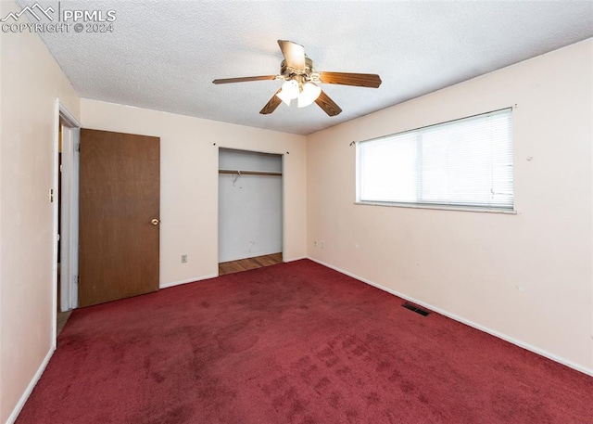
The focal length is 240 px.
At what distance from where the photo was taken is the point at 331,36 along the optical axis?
1695 mm

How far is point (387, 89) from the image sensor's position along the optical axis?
2.55 m

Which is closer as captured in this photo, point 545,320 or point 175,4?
point 175,4

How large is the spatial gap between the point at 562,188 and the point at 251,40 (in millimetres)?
2622

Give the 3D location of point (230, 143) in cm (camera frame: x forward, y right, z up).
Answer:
(379, -107, 111)

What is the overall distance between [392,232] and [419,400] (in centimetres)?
191

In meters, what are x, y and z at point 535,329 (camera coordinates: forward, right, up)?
(1.96, 1.99, -0.98)

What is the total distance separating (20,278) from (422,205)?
350cm

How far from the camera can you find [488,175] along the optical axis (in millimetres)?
2254

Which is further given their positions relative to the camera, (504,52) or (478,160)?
(478,160)

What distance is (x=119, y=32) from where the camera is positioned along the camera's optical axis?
5.46 ft

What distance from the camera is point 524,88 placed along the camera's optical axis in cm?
199

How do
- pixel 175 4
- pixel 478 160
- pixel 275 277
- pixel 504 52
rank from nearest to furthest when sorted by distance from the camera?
pixel 175 4 < pixel 504 52 < pixel 478 160 < pixel 275 277

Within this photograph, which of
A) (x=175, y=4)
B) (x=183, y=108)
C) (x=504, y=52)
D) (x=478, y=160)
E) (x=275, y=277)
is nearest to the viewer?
(x=175, y=4)

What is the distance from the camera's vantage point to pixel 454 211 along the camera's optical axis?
8.08 feet

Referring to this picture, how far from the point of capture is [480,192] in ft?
7.62

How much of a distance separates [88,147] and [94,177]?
0.34 m

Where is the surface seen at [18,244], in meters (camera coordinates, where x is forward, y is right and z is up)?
(1.43, -1.69, -0.20)

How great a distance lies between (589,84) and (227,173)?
427 centimetres

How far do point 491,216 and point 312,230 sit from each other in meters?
2.82

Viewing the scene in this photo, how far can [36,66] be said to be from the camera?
1.65m

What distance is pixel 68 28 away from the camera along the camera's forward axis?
5.34ft

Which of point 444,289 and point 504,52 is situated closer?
point 504,52
